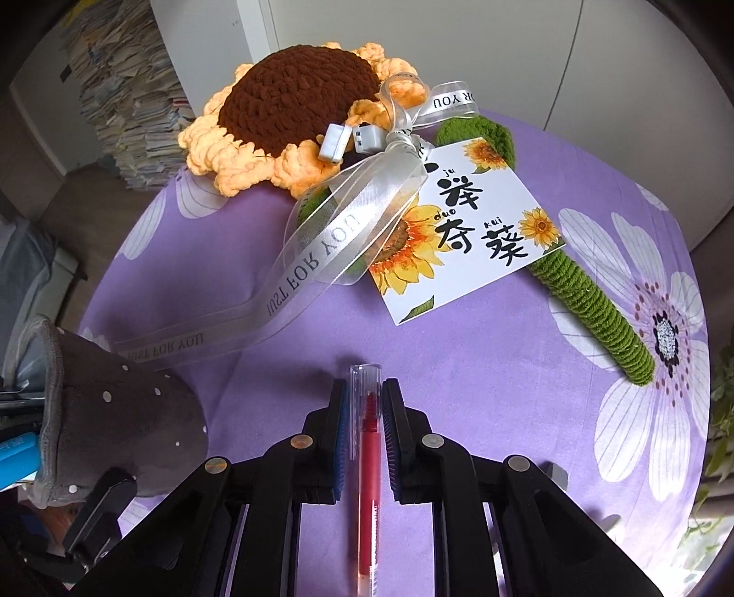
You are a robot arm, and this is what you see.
**Question:** What's the difference between how far the crocheted sunflower seen at <294, 101> is and how far the red pen seen at <368, 469> is from the camera (millimeters)? Number only.
**Answer:** 30

**Question:** Estimate the camera's range to the spot at <229, 347>. (Unit: millimeters) Number only.
**Answer:** 146

**Question:** I'm trying to figure out if the spot at <162, 410> or the spot at <484, 393> is closer to the camera. Which?
**Answer:** spot at <162, 410>

**Question:** How much farther from the camera is the spot at <308, 508> than the spot at <335, 426> (millimeters)? Number only.
**Answer:** 25

